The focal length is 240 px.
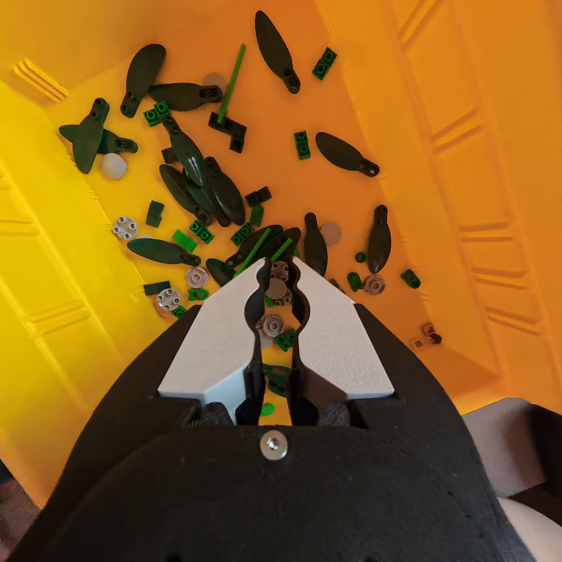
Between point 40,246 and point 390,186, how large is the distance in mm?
199

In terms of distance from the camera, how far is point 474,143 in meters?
0.097

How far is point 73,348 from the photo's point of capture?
111 millimetres

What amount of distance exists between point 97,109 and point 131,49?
0.042m

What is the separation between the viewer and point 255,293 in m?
0.102

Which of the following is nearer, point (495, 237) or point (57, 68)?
point (495, 237)

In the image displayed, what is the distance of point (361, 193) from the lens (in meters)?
0.164

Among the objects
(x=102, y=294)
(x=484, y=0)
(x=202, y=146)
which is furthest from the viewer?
(x=202, y=146)

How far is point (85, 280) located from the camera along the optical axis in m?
0.130

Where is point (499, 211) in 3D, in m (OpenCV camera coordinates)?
(0.092, -0.029, 0.099)

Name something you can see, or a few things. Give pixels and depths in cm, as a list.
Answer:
- yellow bin (456, 152): 10.5 cm

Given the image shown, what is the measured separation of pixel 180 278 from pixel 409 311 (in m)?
0.172

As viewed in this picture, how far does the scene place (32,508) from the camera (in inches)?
41.42

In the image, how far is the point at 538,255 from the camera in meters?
0.093

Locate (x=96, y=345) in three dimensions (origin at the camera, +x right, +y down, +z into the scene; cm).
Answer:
(-9.5, 3.3, 12.2)

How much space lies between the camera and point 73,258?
129 mm

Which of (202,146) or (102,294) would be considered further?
(202,146)

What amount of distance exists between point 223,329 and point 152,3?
0.589 feet
